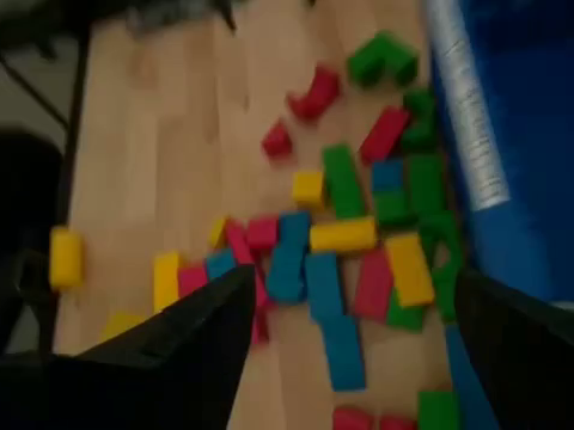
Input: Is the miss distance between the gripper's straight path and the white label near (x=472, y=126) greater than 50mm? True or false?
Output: True.
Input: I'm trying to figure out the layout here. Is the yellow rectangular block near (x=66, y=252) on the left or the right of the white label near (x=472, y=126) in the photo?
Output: left
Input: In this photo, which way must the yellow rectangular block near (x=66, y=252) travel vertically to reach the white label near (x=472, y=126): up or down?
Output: up
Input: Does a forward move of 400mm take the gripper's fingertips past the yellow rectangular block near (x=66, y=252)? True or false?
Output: True.
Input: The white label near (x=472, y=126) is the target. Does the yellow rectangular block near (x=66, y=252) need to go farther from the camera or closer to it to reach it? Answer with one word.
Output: closer
